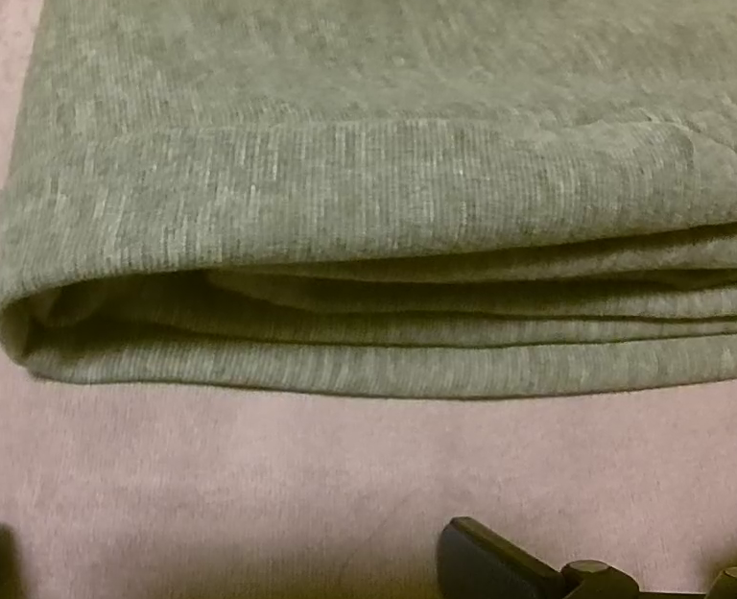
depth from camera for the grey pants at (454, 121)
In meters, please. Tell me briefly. Estimated at 0.148 meters.
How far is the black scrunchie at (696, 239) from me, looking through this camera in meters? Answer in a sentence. The camera can't see the black scrunchie from here.
